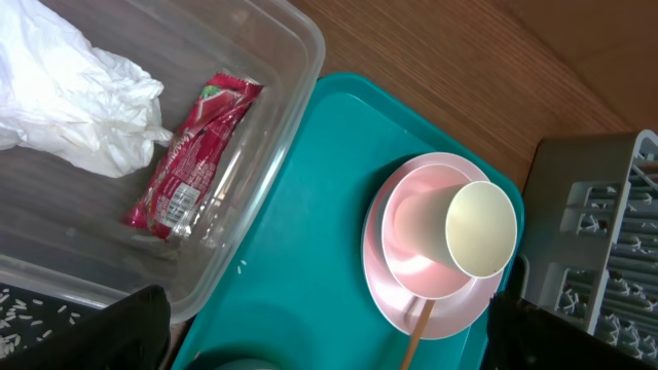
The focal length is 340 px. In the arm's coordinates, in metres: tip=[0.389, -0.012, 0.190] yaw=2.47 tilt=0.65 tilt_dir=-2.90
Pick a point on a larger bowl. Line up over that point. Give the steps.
Larger bowl: at (411, 269)
Where the gripper would land: (228, 235)
Offset right in the picture ≈ 0.175 m
Offset up in the picture ≈ -0.039 m
Picture right, in the arm's axes = (cos(yaw), sin(yaw)) = (cos(2.47), sin(2.47)) = (-0.783, 0.622)
Picture up, in the arm's axes = (-sin(yaw), cos(yaw)) = (-0.622, -0.783)
Move = offset right × picture right + offset up × picture up = 0.175 × (-0.783, 0.622) + (-0.039) × (-0.622, -0.783) = (-0.113, 0.139) m
Goal = tip + move = (0.389, -0.012) + (-0.113, 0.139) = (0.276, 0.127) m
Length of the move = √((-0.113)² + 0.139²) = 0.179 m
Already lined up (within 0.02 m)? 0.179 ≥ 0.02, so no
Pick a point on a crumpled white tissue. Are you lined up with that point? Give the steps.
Crumpled white tissue: at (71, 103)
Where the gripper would land: (228, 235)
Offset right in the picture ≈ -0.100 m
Offset up in the picture ≈ 0.085 m
Picture right, in the arm's axes = (cos(yaw), sin(yaw)) = (cos(2.47), sin(2.47)) = (-0.783, 0.622)
Picture up, in the arm's axes = (-sin(yaw), cos(yaw)) = (-0.622, -0.783)
Move = offset right × picture right + offset up × picture up = -0.100 × (-0.783, 0.622) + 0.085 × (-0.622, -0.783) = (0.025, -0.129) m
Goal = tip + move = (0.389, -0.012) + (0.025, -0.129) = (0.414, -0.141) m
Length of the move = √(0.025² + (-0.129)²) = 0.131 m
Lined up (within 0.02 m)? 0.131 ≥ 0.02, so no
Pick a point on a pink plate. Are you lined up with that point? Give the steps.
Pink plate: at (432, 307)
Where the gripper would land: (228, 235)
Offset right in the picture ≈ 0.188 m
Offset up in the picture ≈ -0.074 m
Picture right, in the arm's axes = (cos(yaw), sin(yaw)) = (cos(2.47), sin(2.47)) = (-0.783, 0.622)
Picture up, in the arm's axes = (-sin(yaw), cos(yaw)) = (-0.622, -0.783)
Move = offset right × picture right + offset up × picture up = 0.188 × (-0.783, 0.622) + (-0.074) × (-0.622, -0.783) = (-0.101, 0.175) m
Goal = tip + move = (0.389, -0.012) + (-0.101, 0.175) = (0.288, 0.163) m
Length of the move = √((-0.101)² + 0.175²) = 0.202 m
Lined up (within 0.02 m)? 0.202 ≥ 0.02, so no
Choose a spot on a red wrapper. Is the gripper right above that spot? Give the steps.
Red wrapper: at (190, 154)
Where the gripper would land: (228, 235)
Offset right in the picture ≈ -0.031 m
Offset up in the picture ≈ 0.061 m
Picture right, in the arm's axes = (cos(yaw), sin(yaw)) = (cos(2.47), sin(2.47)) = (-0.783, 0.622)
Picture up, in the arm's axes = (-sin(yaw), cos(yaw)) = (-0.622, -0.783)
Move = offset right × picture right + offset up × picture up = -0.031 × (-0.783, 0.622) + 0.061 × (-0.622, -0.783) = (-0.014, -0.067) m
Goal = tip + move = (0.389, -0.012) + (-0.014, -0.067) = (0.375, -0.079) m
Length of the move = √((-0.014)² + (-0.067)²) = 0.068 m
Lined up (within 0.02 m)? 0.068 ≥ 0.02, so no
